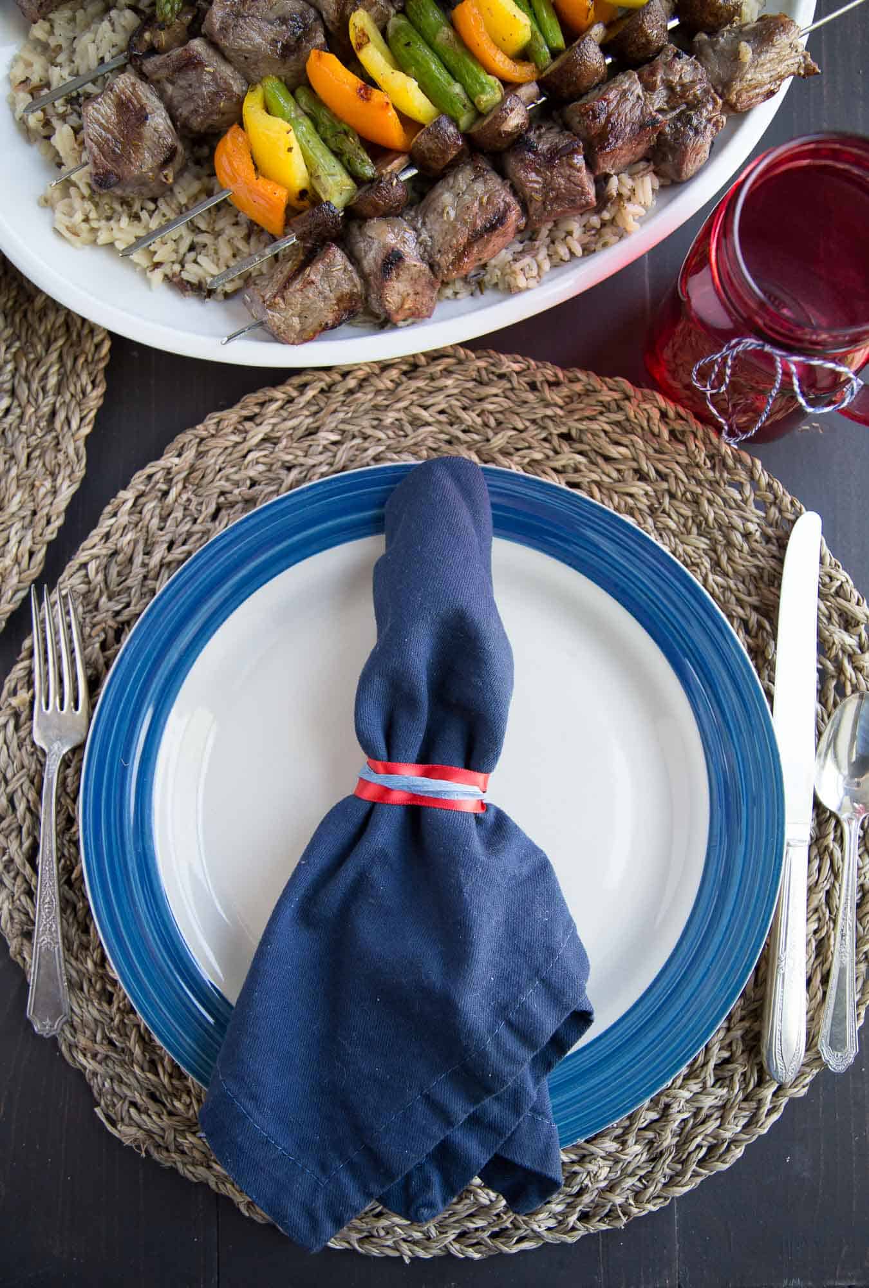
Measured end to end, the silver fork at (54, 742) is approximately 17.7 cm.
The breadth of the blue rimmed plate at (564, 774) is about 27.5 cm.
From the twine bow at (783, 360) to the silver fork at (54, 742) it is 31.6 cm.
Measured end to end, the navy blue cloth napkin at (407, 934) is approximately 28.7 cm.
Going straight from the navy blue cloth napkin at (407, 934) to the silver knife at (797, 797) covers 16.8 cm.
